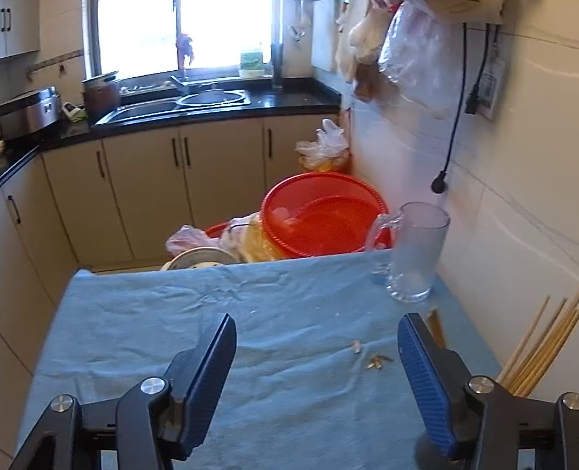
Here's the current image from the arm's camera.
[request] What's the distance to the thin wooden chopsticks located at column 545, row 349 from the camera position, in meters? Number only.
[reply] 0.225
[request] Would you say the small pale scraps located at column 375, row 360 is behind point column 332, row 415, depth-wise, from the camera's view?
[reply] Yep
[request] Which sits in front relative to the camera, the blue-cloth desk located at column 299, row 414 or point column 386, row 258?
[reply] blue-cloth desk located at column 299, row 414
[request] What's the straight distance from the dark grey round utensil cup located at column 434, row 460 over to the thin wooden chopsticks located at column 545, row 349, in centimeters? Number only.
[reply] 16.2
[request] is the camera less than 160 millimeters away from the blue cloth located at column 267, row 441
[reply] Nope
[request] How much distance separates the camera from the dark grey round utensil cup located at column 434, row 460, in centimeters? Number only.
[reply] 26.5
